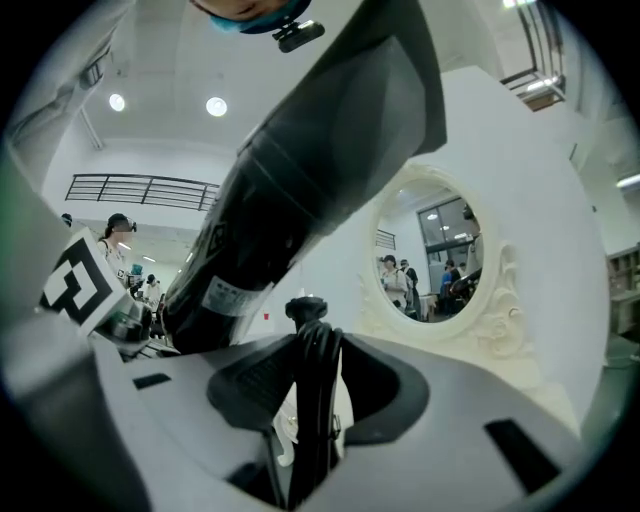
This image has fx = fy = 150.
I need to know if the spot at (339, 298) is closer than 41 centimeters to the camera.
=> Nope.
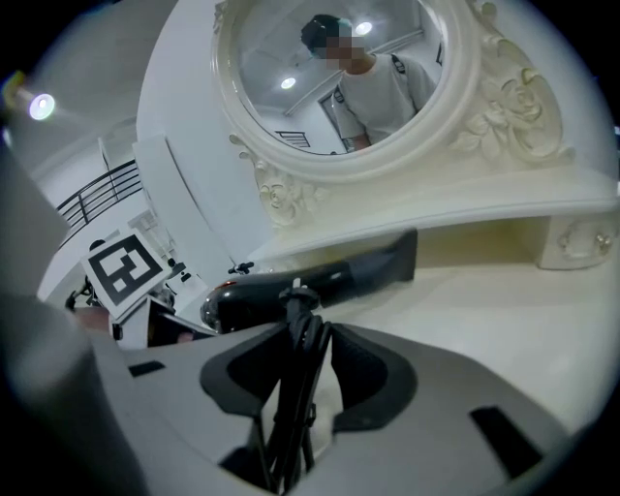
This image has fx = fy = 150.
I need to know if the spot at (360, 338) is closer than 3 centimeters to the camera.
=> Nope.
